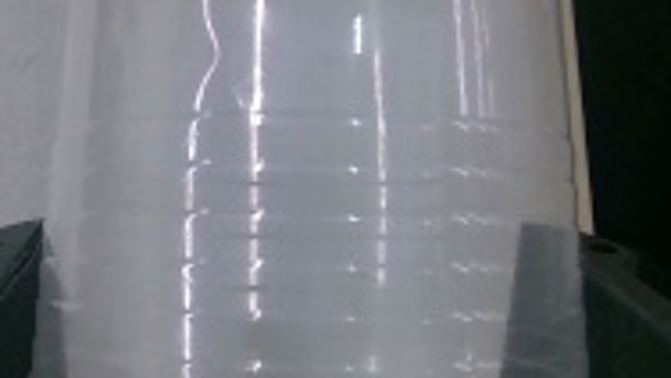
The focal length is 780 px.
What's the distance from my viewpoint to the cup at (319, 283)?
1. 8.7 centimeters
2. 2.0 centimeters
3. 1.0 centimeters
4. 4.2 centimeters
1
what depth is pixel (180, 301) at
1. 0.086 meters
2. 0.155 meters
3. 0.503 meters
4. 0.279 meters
1
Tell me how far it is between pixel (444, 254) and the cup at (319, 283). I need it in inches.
0.6 inches.
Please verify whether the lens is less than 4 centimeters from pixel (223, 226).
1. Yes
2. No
2
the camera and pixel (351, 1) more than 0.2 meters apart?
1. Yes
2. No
2
